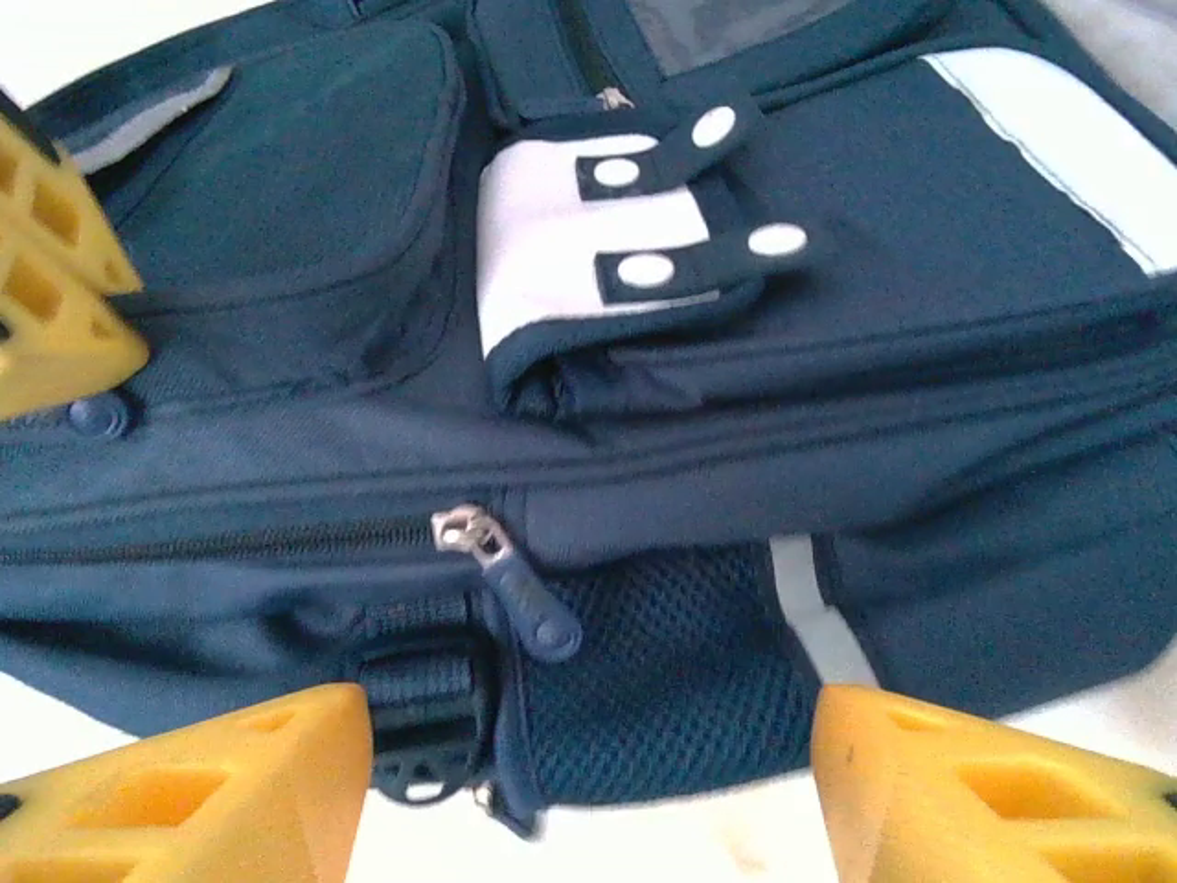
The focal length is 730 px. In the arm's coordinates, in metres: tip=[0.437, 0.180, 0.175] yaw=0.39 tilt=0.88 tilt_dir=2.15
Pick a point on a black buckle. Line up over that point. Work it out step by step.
Black buckle: pixel (434, 727)
Spot straight below the gripper: (663, 738)
Gap right in the picture ~ -0.051 m
Gap up in the picture ~ 0.003 m
Picture right, in the arm's axes = (cos(yaw), sin(yaw)) = (cos(0.39), sin(0.39)) = (0.925, 0.380)
Picture up, in the arm's axes = (-sin(yaw), cos(yaw)) = (-0.380, 0.925)
Move = gap right * picture right + gap up * picture up = -0.051 * (0.925, 0.380) + 0.003 * (-0.380, 0.925) = (-0.048, -0.017) m
New position = tip + move = (0.437, 0.180) + (-0.048, -0.017) = (0.389, 0.163) m
Length of the move = sqrt((-0.048)**2 + (-0.017)**2) = 0.051 m
Lined up before the move (within 0.02 m)? 0.051 >= 0.02, so no
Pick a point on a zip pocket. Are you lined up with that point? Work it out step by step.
Zip pocket: pixel (247, 571)
Spot straight below the gripper: (663, 738)
Gap right in the picture ~ -0.091 m
Gap up in the picture ~ 0.036 m
Picture right, in the arm's axes = (cos(yaw), sin(yaw)) = (cos(0.39), sin(0.39)) = (0.925, 0.380)
Picture up, in the arm's axes = (-sin(yaw), cos(yaw)) = (-0.380, 0.925)
Move = gap right * picture right + gap up * picture up = -0.091 * (0.925, 0.380) + 0.036 * (-0.380, 0.925) = (-0.098, -0.001) m
New position = tip + move = (0.437, 0.180) + (-0.098, -0.001) = (0.339, 0.179) m
Length of the move = sqrt((-0.098)**2 + (-0.001)**2) = 0.098 m
Lined up (within 0.02 m)? 0.098 >= 0.02, so no
